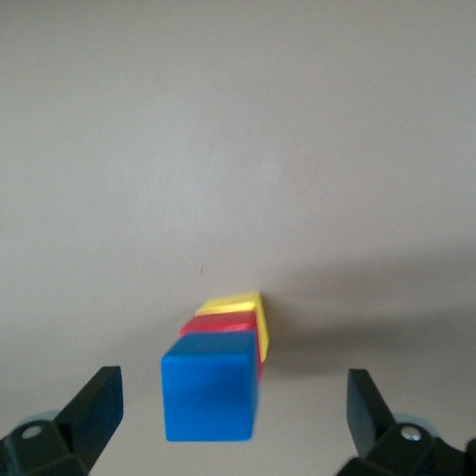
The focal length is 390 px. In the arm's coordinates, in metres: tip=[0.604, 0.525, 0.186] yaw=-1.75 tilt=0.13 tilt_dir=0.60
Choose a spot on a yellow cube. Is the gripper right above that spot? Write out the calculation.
Yellow cube: at (238, 305)
Going straight down, the gripper lands at: (252, 343)
Gap right in the image ~ -0.023 m
Gap up in the image ~ 0.002 m
Image right, in the arm's axes = (cos(yaw), sin(yaw)) = (cos(-1.75), sin(-1.75)) = (-0.178, -0.984)
Image up, in the arm's axes = (-sin(yaw), cos(yaw)) = (0.984, -0.178)
Move = gap right * image right + gap up * image up = -0.023 * (-0.178, -0.984) + 0.002 * (0.984, -0.178) = (0.006, 0.022) m
Target = tip + move = (0.604, 0.525) + (0.006, 0.022) = (0.610, 0.547) m
Length of the move = sqrt(0.006**2 + 0.022**2) = 0.023 m
Lined up (within 0.02 m)? 0.023 >= 0.02, so no
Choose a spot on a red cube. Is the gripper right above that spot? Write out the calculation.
Red cube: at (224, 326)
Going straight down, the gripper lands at: (252, 343)
Gap right in the image ~ -0.023 m
Gap up in the image ~ 0.001 m
Image right, in the arm's axes = (cos(yaw), sin(yaw)) = (cos(-1.75), sin(-1.75)) = (-0.178, -0.984)
Image up, in the arm's axes = (-sin(yaw), cos(yaw)) = (0.984, -0.178)
Move = gap right * image right + gap up * image up = -0.023 * (-0.178, -0.984) + 0.001 * (0.984, -0.178) = (0.005, 0.022) m
Target = tip + move = (0.604, 0.525) + (0.005, 0.022) = (0.609, 0.547) m
Length of the move = sqrt(0.005**2 + 0.022**2) = 0.023 m
Lined up (within 0.02 m)? 0.023 >= 0.02, so no
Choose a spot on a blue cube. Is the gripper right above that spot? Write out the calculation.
Blue cube: at (211, 398)
Going straight down, the gripper lands at: (252, 343)
Gap right in the image ~ -0.021 m
Gap up in the image ~ -0.025 m
Image right, in the arm's axes = (cos(yaw), sin(yaw)) = (cos(-1.75), sin(-1.75)) = (-0.178, -0.984)
Image up, in the arm's axes = (-sin(yaw), cos(yaw)) = (0.984, -0.178)
Move = gap right * image right + gap up * image up = -0.021 * (-0.178, -0.984) + (-0.025) * (0.984, -0.178) = (-0.021, 0.025) m
Target = tip + move = (0.604, 0.525) + (-0.021, 0.025) = (0.583, 0.550) m
Length of the move = sqrt((-0.021)**2 + 0.025**2) = 0.033 m
Lined up (within 0.02 m)? 0.033 >= 0.02, so no
